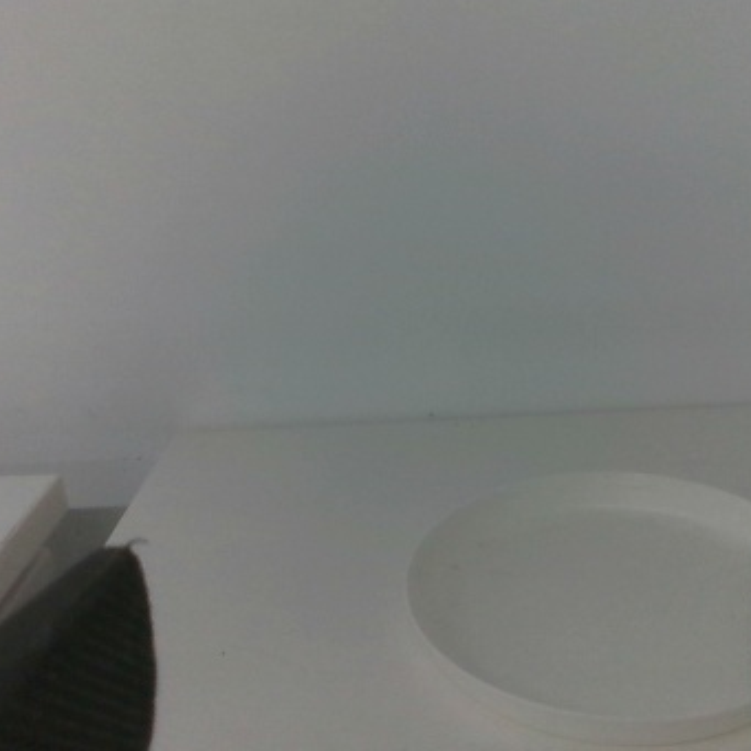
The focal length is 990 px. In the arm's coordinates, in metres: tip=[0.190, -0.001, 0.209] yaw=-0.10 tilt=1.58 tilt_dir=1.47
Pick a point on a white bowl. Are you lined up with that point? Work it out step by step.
White bowl: pixel (602, 597)
Where the gripper would land if it went straight down: below the picture
Offset right in the picture ~ 0.069 m
Offset up in the picture ~ 0.281 m
Picture right, in the arm's axes = (cos(yaw), sin(yaw)) = (cos(-0.10), sin(-0.10)) = (0.995, -0.100)
Picture up, in the arm's axes = (-sin(yaw), cos(yaw)) = (0.100, 0.995)
Move = offset right * picture right + offset up * picture up = 0.069 * (0.995, -0.100) + 0.281 * (0.100, 0.995) = (0.097, 0.273) m
Goal = tip + move = (0.190, -0.001) + (0.097, 0.273) = (0.287, 0.272) m
Length of the move = sqrt(0.097**2 + 0.273**2) = 0.290 m
Lined up (within 0.02 m)? 0.290 >= 0.02, so no
